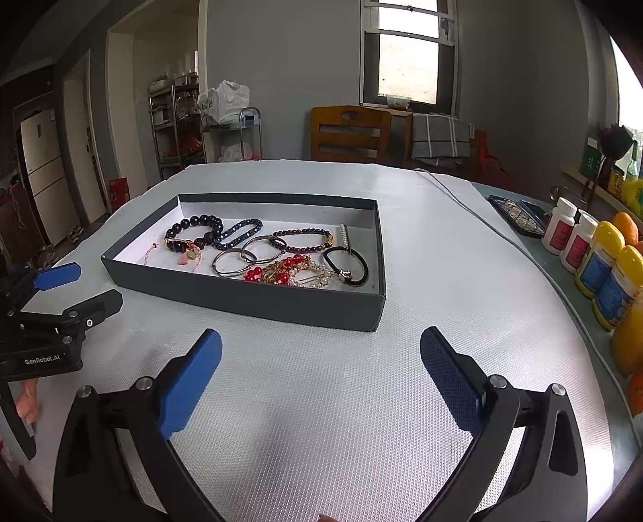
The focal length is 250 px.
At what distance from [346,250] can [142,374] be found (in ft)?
0.774

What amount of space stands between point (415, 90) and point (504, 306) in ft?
4.447

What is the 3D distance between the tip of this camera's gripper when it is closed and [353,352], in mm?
59

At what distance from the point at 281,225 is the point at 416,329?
0.698 feet

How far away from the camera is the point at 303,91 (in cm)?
107.8

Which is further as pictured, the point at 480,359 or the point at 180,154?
the point at 180,154

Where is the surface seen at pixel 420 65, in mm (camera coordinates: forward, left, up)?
(948, -565, 1092)

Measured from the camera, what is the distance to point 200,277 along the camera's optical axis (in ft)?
0.585

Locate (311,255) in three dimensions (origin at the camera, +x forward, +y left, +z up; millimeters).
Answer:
(266, 7, 8)

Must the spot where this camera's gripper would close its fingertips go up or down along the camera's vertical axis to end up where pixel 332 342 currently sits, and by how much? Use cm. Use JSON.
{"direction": "down", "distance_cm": 2.4}

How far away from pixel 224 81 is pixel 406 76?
96.5 centimetres

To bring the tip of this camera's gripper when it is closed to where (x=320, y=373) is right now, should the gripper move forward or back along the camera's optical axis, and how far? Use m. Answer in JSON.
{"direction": "forward", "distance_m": 0.030}

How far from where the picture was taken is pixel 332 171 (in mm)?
534

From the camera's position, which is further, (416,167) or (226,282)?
(416,167)

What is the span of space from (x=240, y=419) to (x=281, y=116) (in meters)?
1.387

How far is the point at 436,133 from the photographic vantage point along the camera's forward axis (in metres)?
0.947

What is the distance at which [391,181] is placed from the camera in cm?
48.4

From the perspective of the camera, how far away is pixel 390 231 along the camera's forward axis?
12.44 inches

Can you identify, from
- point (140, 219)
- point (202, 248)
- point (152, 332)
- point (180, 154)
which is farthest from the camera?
point (180, 154)

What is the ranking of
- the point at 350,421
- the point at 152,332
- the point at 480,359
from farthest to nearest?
the point at 152,332 → the point at 480,359 → the point at 350,421

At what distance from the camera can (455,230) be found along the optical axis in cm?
32.5

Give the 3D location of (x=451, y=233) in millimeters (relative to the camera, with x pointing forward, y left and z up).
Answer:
(318, -192, 44)

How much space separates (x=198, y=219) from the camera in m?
0.324

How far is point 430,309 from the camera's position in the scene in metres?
0.205

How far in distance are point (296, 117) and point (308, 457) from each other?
1400mm

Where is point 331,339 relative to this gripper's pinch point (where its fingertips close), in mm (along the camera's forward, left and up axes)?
(54, -9, -22)

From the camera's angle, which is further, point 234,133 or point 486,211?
point 234,133
